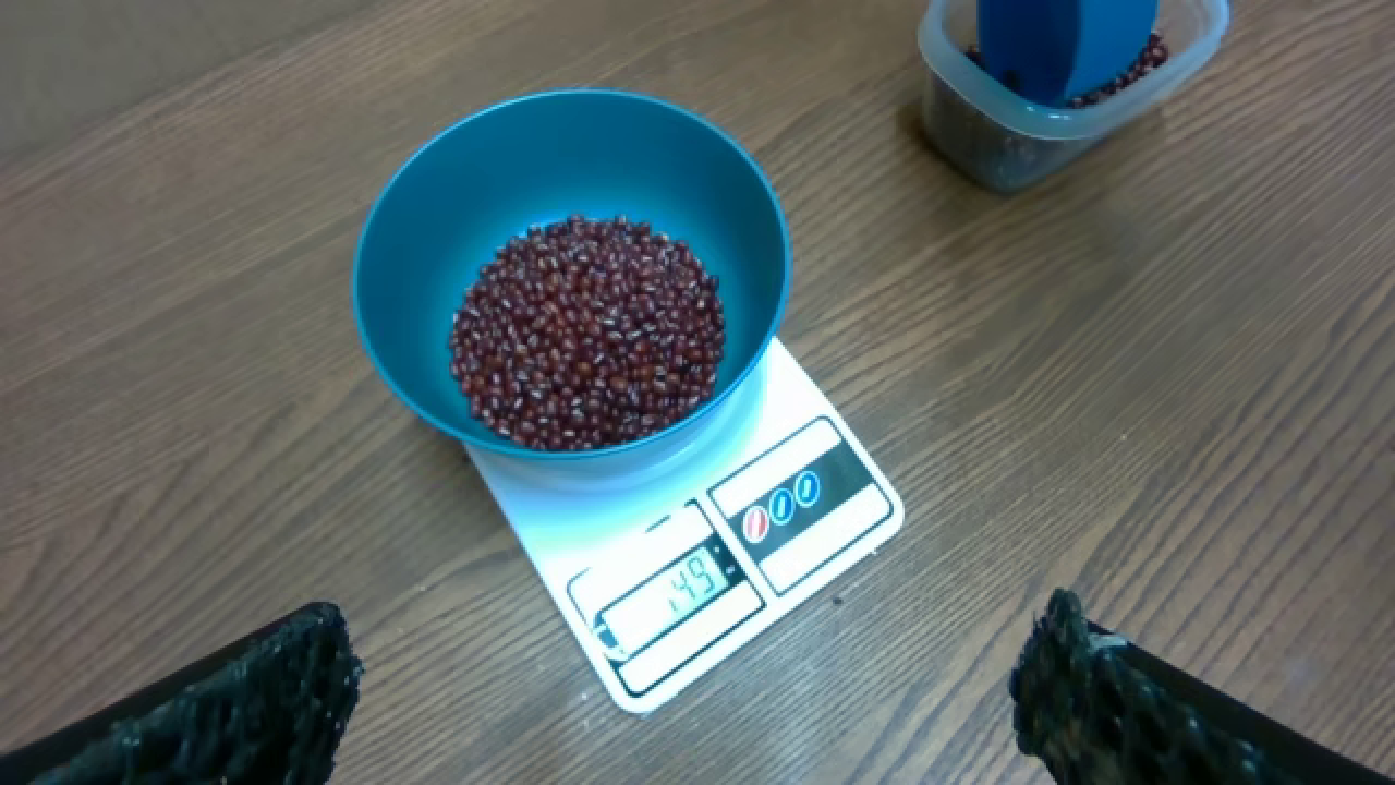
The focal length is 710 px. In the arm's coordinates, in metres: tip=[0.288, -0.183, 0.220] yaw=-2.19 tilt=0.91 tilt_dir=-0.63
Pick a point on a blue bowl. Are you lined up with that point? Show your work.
Blue bowl: at (602, 153)
Spot straight below the gripper: (690, 709)
Offset right in the image: about -0.044 m
Offset up in the image: about 0.230 m
Image right, in the arm's axes = (cos(yaw), sin(yaw)) = (cos(-2.19), sin(-2.19)) = (-0.580, -0.814)
Image up, in the arm's axes = (-sin(yaw), cos(yaw)) = (0.814, -0.580)
Move = offset right * image right + offset up * image up = -0.044 * (-0.580, -0.814) + 0.230 * (0.814, -0.580) = (0.213, -0.098) m
New position = tip + move = (0.288, -0.183) + (0.213, -0.098) = (0.501, -0.281) m
Distance to move = sqrt(0.213^2 + (-0.098)^2) = 0.234 m
Lined up (within 0.02 m)? 0.234 >= 0.02, so no
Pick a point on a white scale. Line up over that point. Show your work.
White scale: at (685, 544)
Spot straight below the gripper: (690, 709)
Offset right in the image: about -0.003 m
Offset up in the image: about 0.066 m
Image right, in the arm's axes = (cos(yaw), sin(yaw)) = (cos(-2.19), sin(-2.19)) = (-0.580, -0.814)
Image up, in the arm's axes = (-sin(yaw), cos(yaw)) = (0.814, -0.580)
Move = offset right * image right + offset up * image up = -0.003 * (-0.580, -0.814) + 0.066 * (0.814, -0.580) = (0.055, -0.036) m
New position = tip + move = (0.288, -0.183) + (0.055, -0.036) = (0.343, -0.219) m
Distance to move = sqrt(0.055^2 + (-0.036)^2) = 0.066 m
Already lined up (within 0.02 m)? 0.066 >= 0.02, so no
